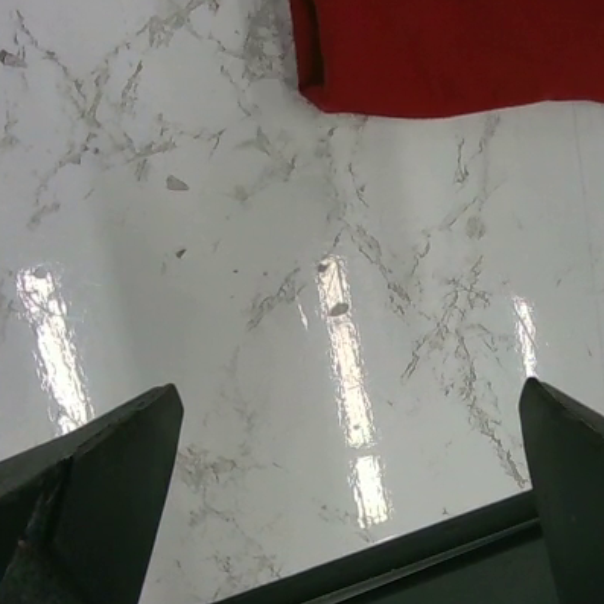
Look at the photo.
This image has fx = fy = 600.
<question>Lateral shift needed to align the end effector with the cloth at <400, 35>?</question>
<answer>Approximately 2.6 centimetres right.</answer>
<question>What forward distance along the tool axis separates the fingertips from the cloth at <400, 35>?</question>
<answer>Around 21.9 centimetres to go.</answer>
